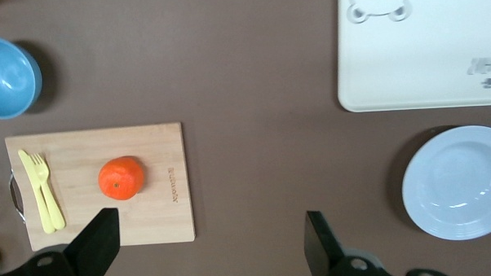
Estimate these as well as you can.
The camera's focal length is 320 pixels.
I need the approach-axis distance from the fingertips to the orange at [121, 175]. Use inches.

approximately 14in

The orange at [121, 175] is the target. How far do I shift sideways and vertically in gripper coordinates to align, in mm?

left: 177mm; down: 82mm

